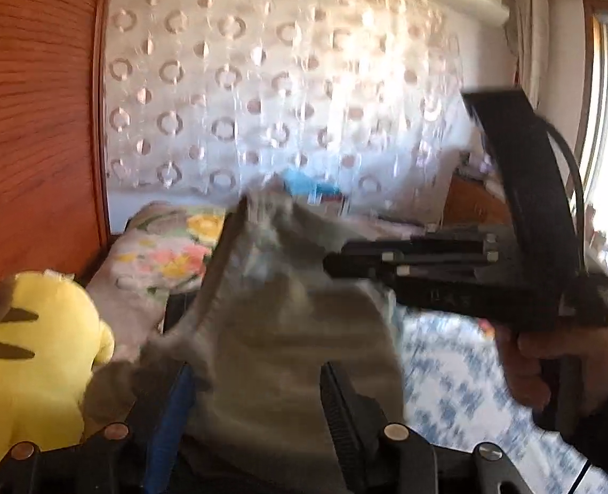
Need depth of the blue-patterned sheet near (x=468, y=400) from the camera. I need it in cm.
Around 29.1 cm
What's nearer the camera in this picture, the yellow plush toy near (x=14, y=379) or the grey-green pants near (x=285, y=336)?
The grey-green pants
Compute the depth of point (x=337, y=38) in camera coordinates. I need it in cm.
Around 164.0 cm
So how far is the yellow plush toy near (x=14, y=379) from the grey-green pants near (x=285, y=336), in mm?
Around 371 mm
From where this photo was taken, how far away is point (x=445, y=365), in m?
Around 0.336 m
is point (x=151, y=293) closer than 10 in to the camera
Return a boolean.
False
